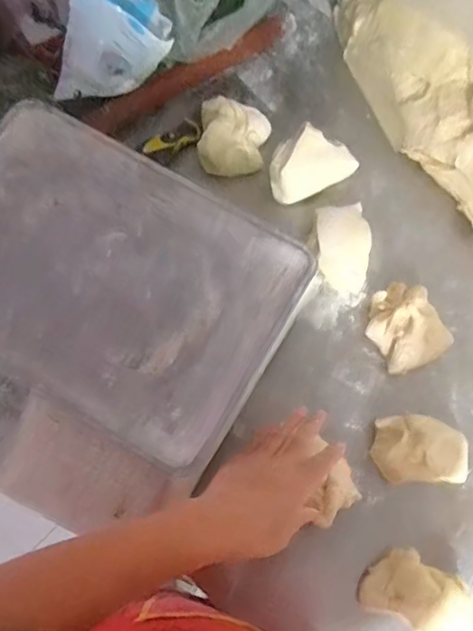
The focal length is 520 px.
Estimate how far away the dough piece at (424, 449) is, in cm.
53.9
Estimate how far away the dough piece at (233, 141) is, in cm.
60.7
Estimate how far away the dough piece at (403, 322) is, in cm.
56.9
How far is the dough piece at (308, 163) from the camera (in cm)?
60.5
